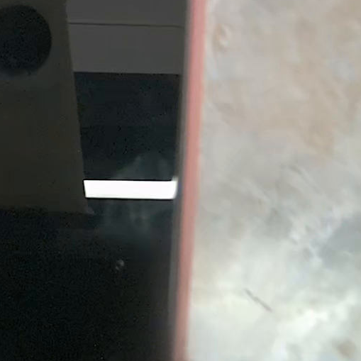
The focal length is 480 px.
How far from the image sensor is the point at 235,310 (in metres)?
0.15

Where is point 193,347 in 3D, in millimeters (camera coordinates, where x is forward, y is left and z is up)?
(154, -2, -44)

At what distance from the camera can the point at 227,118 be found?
0.480ft

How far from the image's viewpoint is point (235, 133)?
0.483 feet

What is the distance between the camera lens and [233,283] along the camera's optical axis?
154 mm

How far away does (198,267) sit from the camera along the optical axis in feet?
0.49

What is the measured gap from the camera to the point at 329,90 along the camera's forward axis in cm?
15.0

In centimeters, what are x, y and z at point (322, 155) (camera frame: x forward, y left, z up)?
(15.3, -3.4, 0.7)

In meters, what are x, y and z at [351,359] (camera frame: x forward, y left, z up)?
(0.163, -0.040, -0.044)

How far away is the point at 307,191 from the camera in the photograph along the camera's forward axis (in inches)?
6.04

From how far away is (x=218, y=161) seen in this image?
0.15 meters

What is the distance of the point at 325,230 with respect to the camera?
0.16m
